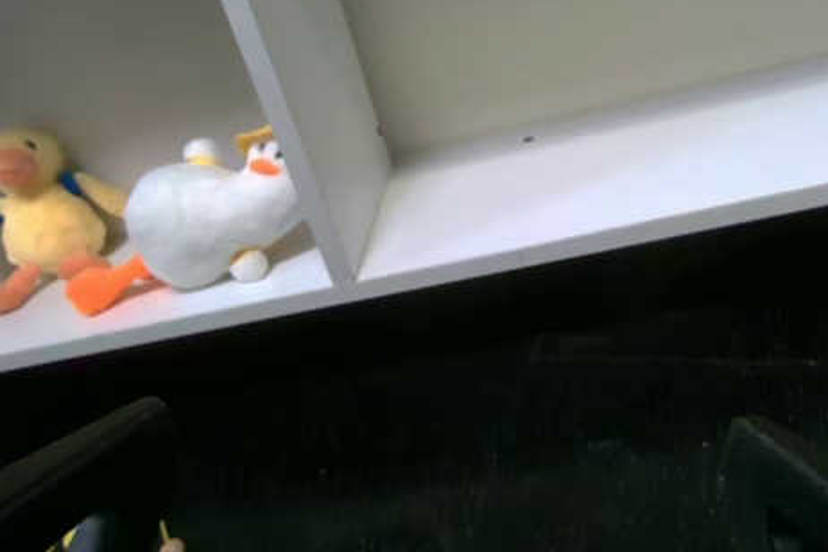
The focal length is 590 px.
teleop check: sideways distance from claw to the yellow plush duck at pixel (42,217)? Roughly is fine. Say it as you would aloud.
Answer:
Left thirty centimetres
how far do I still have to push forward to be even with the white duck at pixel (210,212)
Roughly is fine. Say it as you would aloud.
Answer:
Twenty-three centimetres
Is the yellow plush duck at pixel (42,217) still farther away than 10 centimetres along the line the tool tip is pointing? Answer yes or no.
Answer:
Yes
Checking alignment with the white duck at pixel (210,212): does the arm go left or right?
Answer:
Left
